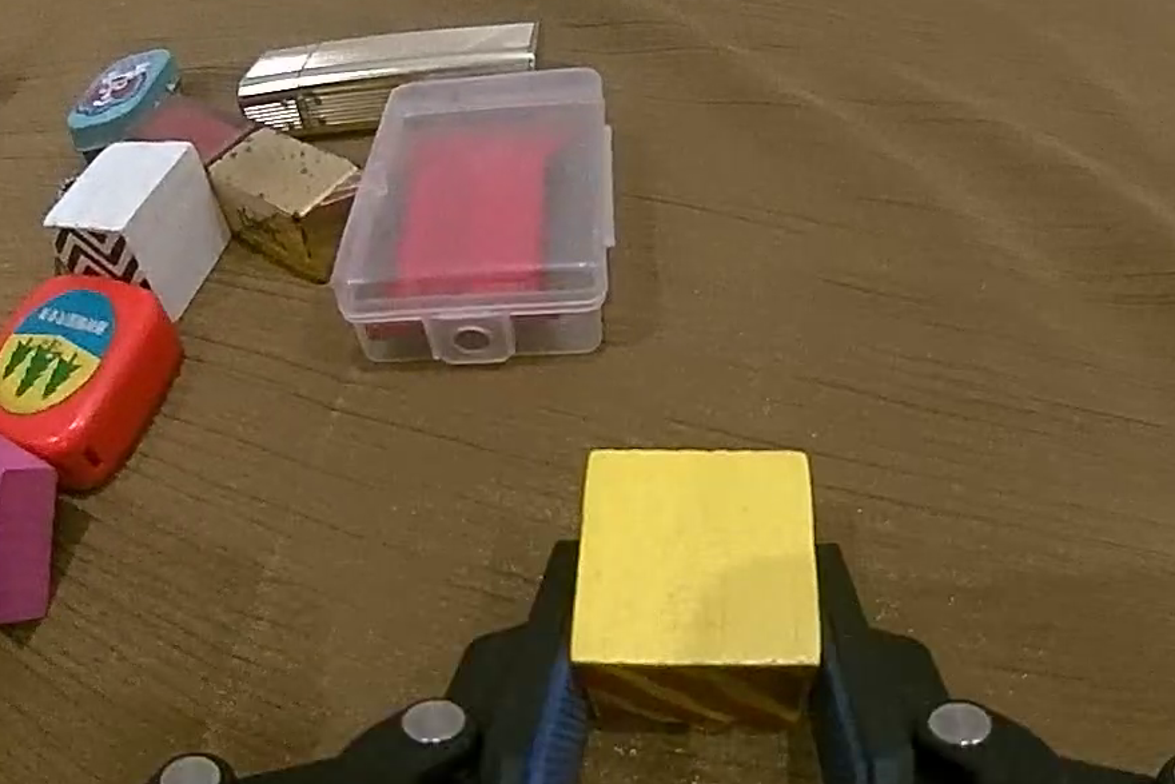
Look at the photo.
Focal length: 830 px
I'm about to grab the yellow block. How wide is it? Use centimetres. Number only.
2.8
